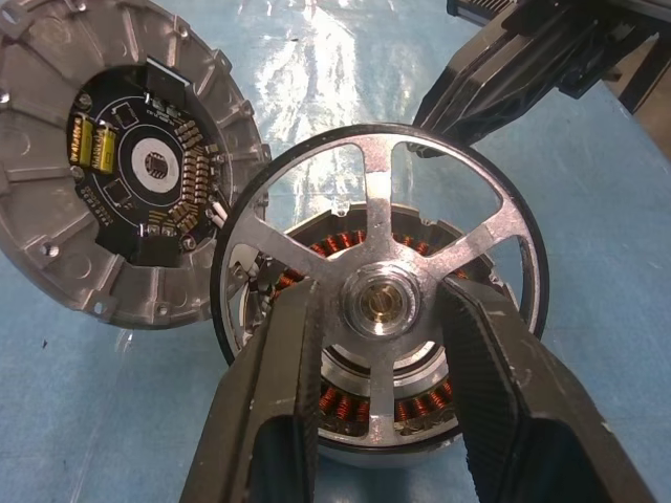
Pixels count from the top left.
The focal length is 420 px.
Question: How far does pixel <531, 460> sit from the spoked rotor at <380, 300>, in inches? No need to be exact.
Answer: approx. 2 in

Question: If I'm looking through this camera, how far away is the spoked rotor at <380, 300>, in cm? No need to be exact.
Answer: approx. 10 cm

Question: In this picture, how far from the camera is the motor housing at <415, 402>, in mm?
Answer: approx. 119 mm

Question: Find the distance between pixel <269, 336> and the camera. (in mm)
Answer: approx. 71 mm

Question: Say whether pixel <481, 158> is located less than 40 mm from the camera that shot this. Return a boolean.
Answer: false

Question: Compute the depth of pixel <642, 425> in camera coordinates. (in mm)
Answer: approx. 157 mm

